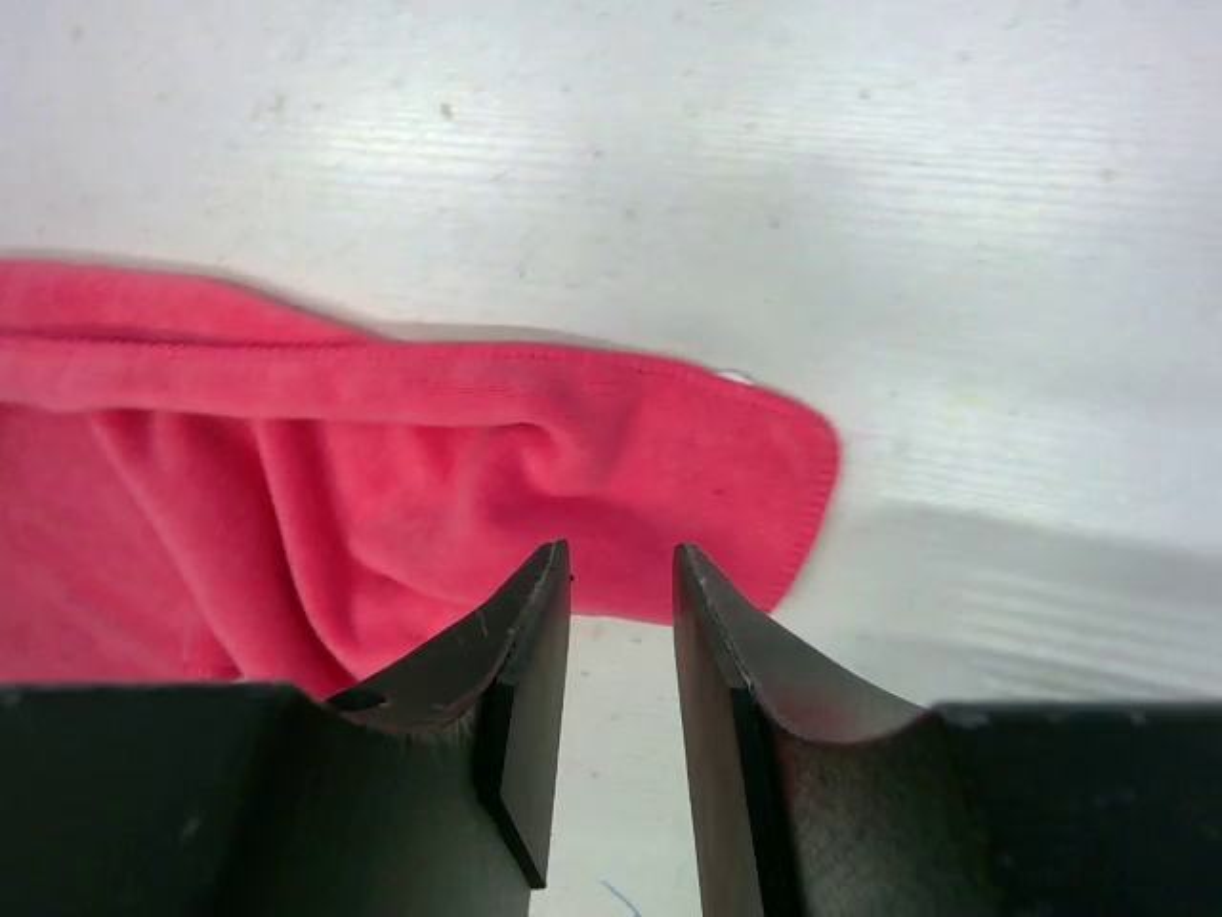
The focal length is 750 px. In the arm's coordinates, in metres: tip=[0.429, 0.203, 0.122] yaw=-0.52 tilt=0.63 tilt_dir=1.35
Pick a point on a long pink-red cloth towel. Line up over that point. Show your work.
Long pink-red cloth towel: pixel (252, 488)
Going straight down, the gripper lands at: (691, 437)
Offset right in the picture ≈ -0.173 m
Offset up in the picture ≈ -0.030 m
Picture right, in the arm's axes = (cos(yaw), sin(yaw)) = (cos(-0.52), sin(-0.52)) = (0.868, -0.497)
Picture up, in the arm's axes = (-sin(yaw), cos(yaw)) = (0.497, 0.868)
Move = offset right * picture right + offset up * picture up = -0.173 * (0.868, -0.497) + (-0.030) * (0.497, 0.868) = (-0.165, 0.060) m
Goal = tip + move = (0.429, 0.203) + (-0.165, 0.060) = (0.264, 0.263) m
Distance to move = sqrt((-0.165)^2 + 0.060^2) = 0.176 m
Lined up before the move (within 0.02 m)? 0.176 >= 0.02, so no
